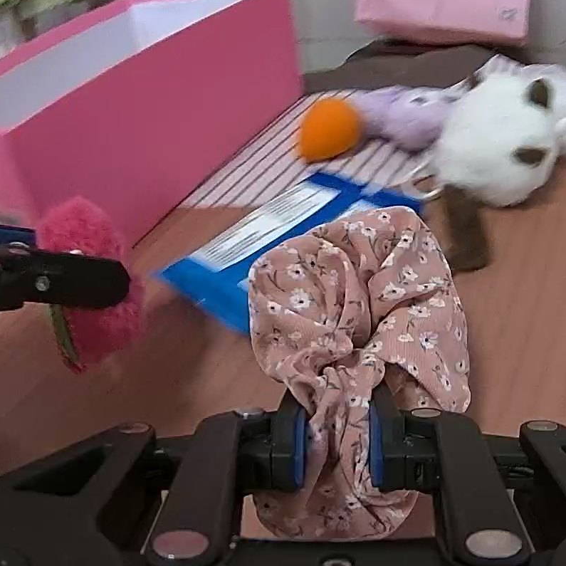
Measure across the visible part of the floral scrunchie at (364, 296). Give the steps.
Physical size ≈ 5.5 cm
Edges: (270, 377), (470, 369)
Size in pixels = √((470 − 270)² + (377 − 369)²) = 200 px
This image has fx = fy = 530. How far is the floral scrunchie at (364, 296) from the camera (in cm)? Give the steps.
Distance = focal length × physical size / size in pixels = 530 × 5.5 / 200 = 14.6 cm
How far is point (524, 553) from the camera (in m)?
0.053
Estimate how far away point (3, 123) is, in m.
0.389
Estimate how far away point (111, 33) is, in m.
0.473
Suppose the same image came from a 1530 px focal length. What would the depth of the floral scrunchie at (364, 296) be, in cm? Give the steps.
Distance = focal length × physical size / size in pixels = 1530 × 5.5 / 200 = 42.1 cm
